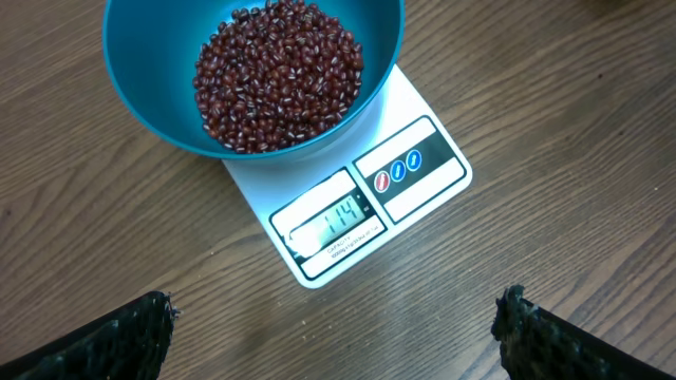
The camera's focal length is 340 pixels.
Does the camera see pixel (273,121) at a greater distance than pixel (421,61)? Nope.
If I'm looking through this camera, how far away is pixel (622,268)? About 9.9 inches.
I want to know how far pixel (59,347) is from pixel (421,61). ~11.6 inches
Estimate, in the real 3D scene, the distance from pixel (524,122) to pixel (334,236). Close to 7.1 inches.
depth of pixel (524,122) Somewhere near 10.9 inches.
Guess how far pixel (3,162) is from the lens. Somewhere near 11.3 inches.
